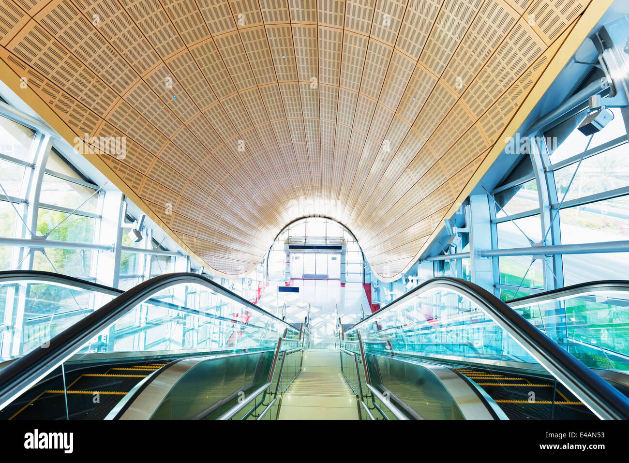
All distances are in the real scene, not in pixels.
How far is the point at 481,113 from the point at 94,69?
8.62 m

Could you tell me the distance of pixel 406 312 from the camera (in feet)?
18.0

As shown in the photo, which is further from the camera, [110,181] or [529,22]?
[110,181]

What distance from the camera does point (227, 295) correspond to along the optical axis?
4.38 m

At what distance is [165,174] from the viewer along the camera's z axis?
10.7 metres

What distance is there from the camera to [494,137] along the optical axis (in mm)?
7156

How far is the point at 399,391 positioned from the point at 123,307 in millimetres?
3212

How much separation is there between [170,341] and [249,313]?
223cm

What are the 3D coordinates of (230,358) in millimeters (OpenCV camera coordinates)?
(-1049, 1591, 3949)

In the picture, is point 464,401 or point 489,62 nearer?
point 464,401

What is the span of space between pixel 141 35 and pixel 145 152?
3496 millimetres

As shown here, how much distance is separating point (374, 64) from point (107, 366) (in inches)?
340

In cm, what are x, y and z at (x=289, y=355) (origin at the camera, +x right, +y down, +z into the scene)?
(-62, 311, 790)

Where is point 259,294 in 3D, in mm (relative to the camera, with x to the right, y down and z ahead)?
(-4850, 5549, 27656)

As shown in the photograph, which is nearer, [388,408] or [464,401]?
[464,401]

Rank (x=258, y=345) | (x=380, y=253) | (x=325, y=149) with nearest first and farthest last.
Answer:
(x=258, y=345) < (x=325, y=149) < (x=380, y=253)

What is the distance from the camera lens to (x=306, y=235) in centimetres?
3256

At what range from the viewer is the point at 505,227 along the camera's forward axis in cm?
1006

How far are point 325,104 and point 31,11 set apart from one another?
25.9 ft

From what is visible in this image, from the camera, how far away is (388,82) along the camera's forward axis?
341 inches

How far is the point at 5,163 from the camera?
7.62m

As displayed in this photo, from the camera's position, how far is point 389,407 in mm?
3689

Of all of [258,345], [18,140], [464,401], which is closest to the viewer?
[464,401]
